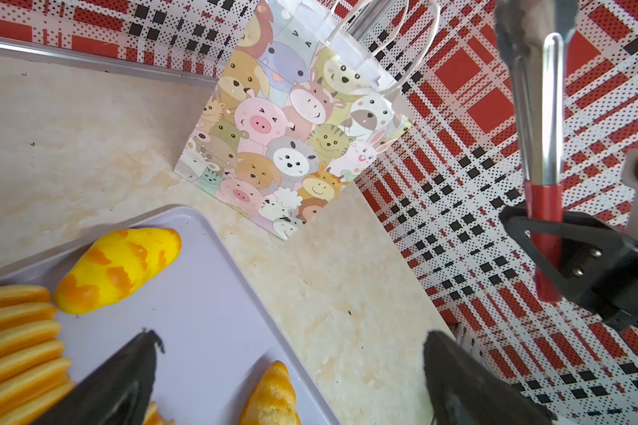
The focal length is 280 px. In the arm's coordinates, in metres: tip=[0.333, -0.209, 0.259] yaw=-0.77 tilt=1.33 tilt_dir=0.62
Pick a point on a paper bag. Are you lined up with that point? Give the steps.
Paper bag: at (288, 133)
Where the gripper would land if lowered straight down: below the picture
Error right in the picture ~ 0.053 m
Error up in the picture ~ 0.258 m
Picture right, in the arm's axes = (cos(yaw), sin(yaw)) = (cos(-0.77), sin(-0.77)) = (0.718, -0.696)
Picture up, in the arm's axes = (-sin(yaw), cos(yaw)) = (0.696, 0.718)
Move = error right * picture right + error up * picture up = 0.053 * (0.718, -0.696) + 0.258 * (0.696, 0.718) = (0.218, 0.148) m
Target = tip + move = (0.333, -0.209) + (0.218, 0.148) = (0.551, -0.061) m
Length of the move = sqrt(0.218**2 + 0.148**2) = 0.263 m
Lined up (within 0.02 m)? 0.263 >= 0.02, so no
